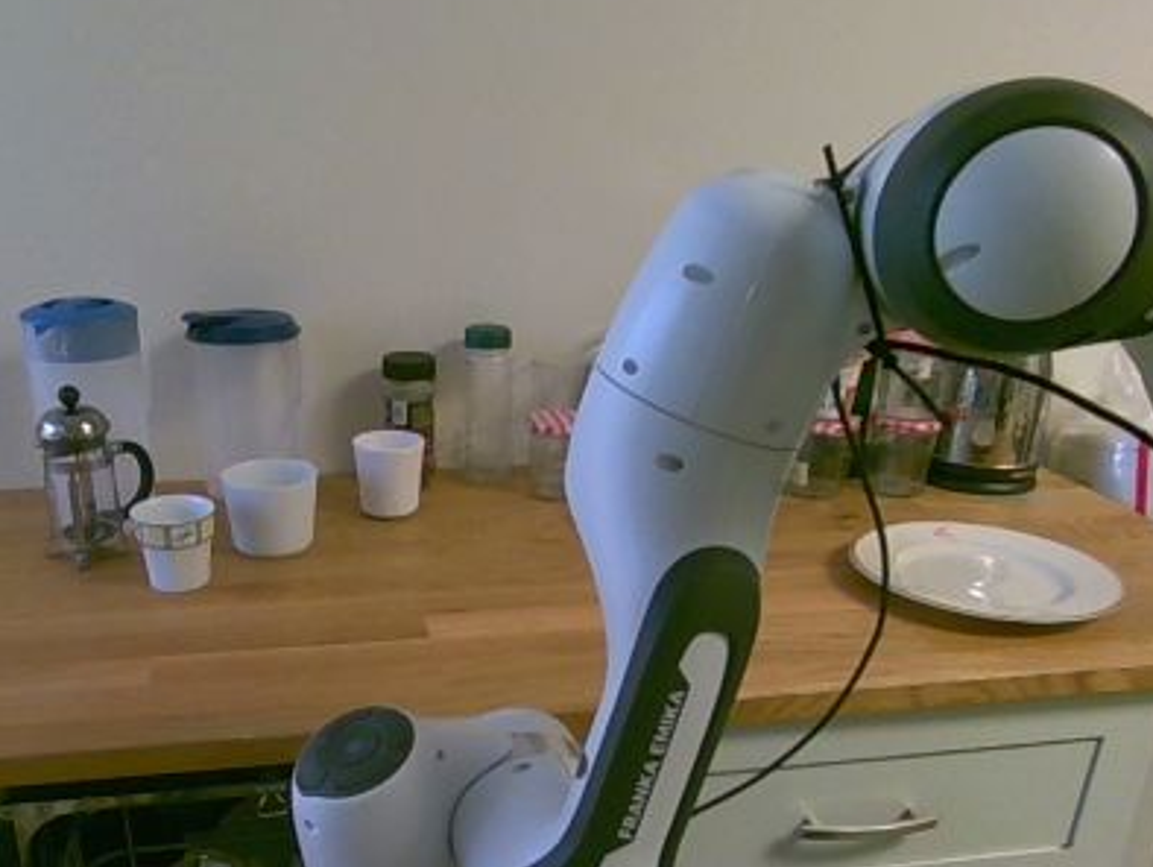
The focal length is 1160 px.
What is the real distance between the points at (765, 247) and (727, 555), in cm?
13.9
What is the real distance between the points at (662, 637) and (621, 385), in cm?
12.2
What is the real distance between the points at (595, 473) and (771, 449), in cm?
8.3
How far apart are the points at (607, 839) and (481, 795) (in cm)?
9.5
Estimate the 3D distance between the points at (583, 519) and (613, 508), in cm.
2.4
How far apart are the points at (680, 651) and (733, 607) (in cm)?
3.3
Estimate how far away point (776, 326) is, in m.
0.529
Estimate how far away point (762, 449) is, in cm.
55.1
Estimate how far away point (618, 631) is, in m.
0.564
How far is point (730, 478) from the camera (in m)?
0.550
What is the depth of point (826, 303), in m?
0.532
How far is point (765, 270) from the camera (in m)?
0.523
